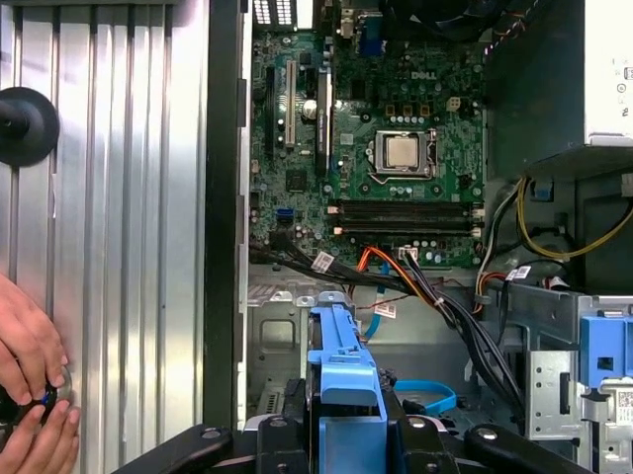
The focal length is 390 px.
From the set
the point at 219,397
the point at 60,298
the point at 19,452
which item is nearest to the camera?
the point at 219,397

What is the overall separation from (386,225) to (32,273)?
0.377 metres

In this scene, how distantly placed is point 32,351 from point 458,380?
16.98 inches

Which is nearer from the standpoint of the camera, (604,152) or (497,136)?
(604,152)

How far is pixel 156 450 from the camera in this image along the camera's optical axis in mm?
101

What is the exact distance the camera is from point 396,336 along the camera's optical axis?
42.5 cm

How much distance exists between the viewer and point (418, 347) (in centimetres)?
42.5

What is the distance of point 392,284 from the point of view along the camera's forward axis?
0.352 m

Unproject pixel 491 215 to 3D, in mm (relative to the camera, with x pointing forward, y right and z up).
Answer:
(417, 188, 29)

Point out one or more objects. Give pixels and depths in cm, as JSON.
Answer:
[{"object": "blue bracket", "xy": [341, 370], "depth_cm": 13.8}]

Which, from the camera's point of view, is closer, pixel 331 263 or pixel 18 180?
pixel 331 263

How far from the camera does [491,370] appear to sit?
0.304 m

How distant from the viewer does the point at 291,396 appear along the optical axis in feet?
0.471

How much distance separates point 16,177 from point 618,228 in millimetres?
599

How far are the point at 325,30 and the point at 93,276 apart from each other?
354mm

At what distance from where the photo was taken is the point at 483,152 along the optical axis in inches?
16.19

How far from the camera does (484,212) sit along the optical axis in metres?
0.392

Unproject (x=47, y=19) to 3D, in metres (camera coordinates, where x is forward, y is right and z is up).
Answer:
(0.416, -0.286, 0.240)
